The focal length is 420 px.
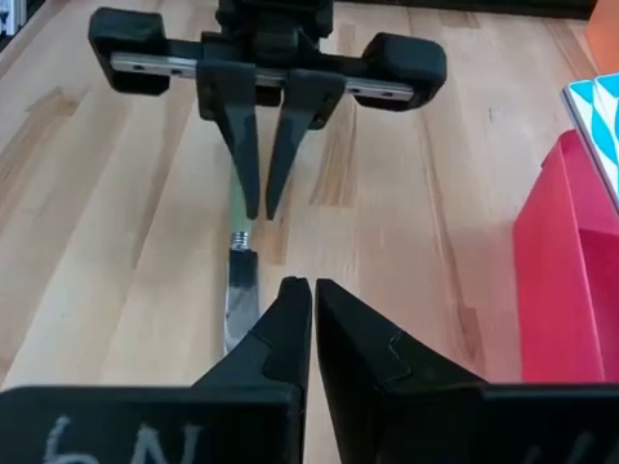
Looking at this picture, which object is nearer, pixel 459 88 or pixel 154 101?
pixel 154 101

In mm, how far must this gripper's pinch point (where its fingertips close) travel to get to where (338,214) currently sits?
170

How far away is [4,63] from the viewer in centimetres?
34.5

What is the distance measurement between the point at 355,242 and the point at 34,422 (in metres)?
0.237

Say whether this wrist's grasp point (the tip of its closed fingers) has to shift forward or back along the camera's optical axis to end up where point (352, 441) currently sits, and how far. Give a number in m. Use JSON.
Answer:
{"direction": "back", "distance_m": 0.032}

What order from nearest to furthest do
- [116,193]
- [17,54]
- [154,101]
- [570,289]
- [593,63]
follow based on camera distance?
[570,289]
[116,193]
[154,101]
[17,54]
[593,63]

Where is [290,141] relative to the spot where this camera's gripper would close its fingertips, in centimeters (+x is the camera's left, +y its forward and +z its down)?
(1.3, 10.7, -6.5)

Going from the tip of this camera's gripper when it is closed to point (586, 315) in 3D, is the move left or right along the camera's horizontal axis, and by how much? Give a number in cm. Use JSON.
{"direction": "right", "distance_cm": 10.6}

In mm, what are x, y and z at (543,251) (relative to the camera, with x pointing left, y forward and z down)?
(-121, 225, 10)

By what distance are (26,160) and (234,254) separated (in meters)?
0.172

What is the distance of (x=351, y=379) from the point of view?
77mm

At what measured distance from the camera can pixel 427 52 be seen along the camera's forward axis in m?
0.223

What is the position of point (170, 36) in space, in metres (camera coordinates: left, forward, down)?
(0.131, 0.387, -0.185)

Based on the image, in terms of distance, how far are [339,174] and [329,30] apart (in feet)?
0.324

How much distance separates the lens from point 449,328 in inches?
9.30

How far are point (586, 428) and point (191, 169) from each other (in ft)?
0.917

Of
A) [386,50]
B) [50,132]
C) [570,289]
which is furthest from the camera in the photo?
[50,132]

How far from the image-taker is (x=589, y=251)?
0.271 meters

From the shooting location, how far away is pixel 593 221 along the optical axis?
27.4 cm

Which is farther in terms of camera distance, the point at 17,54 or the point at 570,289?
the point at 17,54

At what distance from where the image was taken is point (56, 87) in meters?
0.331

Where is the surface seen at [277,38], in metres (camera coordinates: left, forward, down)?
(0.016, 0.214, -0.100)

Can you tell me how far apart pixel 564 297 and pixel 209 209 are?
0.199 m

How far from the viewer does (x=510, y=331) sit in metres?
0.238

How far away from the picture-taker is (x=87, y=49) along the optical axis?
0.367 meters

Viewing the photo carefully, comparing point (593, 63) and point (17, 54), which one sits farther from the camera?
point (593, 63)
